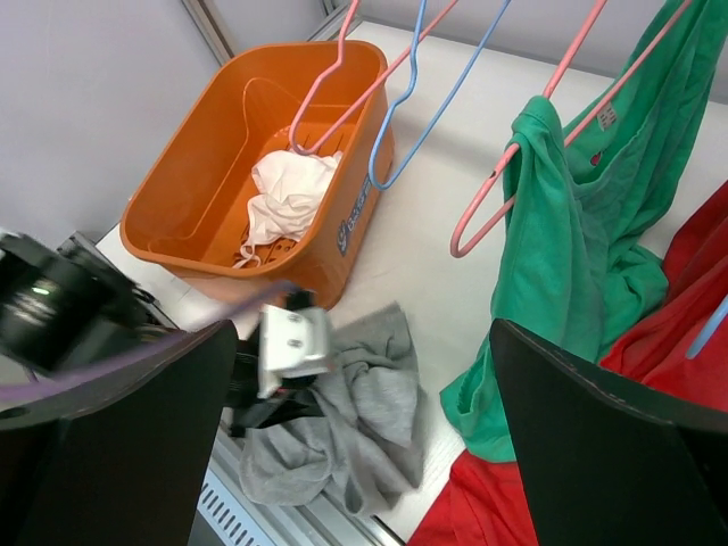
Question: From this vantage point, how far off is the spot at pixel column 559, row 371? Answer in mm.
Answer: Maybe 98 mm.

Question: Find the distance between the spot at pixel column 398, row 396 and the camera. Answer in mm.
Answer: The spot at pixel column 398, row 396 sits about 447 mm away.

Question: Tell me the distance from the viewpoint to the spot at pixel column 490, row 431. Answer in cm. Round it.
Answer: It's roughly 44 cm from the lens.

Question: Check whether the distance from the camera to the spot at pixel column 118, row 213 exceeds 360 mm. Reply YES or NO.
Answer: YES

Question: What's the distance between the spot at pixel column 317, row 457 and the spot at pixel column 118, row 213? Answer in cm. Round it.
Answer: I get 67 cm.

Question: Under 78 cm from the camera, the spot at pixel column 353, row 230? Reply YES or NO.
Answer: YES

